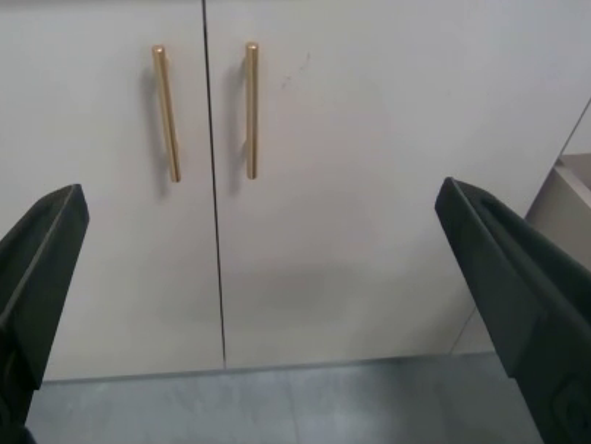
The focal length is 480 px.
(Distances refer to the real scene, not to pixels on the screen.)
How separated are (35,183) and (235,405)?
54.4 centimetres

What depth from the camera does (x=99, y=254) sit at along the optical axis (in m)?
0.547

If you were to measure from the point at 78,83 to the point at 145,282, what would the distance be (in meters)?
0.279

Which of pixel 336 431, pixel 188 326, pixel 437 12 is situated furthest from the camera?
pixel 336 431

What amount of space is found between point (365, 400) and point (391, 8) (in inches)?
26.91

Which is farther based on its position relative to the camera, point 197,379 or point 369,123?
point 197,379

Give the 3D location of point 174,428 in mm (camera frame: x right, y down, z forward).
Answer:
(-209, 353, 797)

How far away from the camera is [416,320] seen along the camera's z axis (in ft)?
2.546

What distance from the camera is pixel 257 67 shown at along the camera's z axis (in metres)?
0.411

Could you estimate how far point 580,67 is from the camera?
499mm

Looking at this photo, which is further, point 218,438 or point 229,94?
point 218,438

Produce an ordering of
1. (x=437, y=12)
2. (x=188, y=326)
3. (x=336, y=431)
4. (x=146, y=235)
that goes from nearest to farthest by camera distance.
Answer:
1. (x=437, y=12)
2. (x=146, y=235)
3. (x=188, y=326)
4. (x=336, y=431)

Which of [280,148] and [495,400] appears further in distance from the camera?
[495,400]

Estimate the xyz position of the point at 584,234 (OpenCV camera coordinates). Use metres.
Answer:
(0.329, 0.014, 0.601)

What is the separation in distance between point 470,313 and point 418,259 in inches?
7.44

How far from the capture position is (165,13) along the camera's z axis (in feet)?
1.245

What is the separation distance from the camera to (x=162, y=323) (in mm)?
666

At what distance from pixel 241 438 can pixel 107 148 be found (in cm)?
56.9

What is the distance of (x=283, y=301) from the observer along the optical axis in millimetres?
678

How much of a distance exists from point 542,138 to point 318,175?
0.245m

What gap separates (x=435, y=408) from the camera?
890 mm

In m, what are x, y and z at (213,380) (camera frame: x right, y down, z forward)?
(-0.152, 0.289, 0.863)

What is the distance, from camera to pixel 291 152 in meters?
0.509
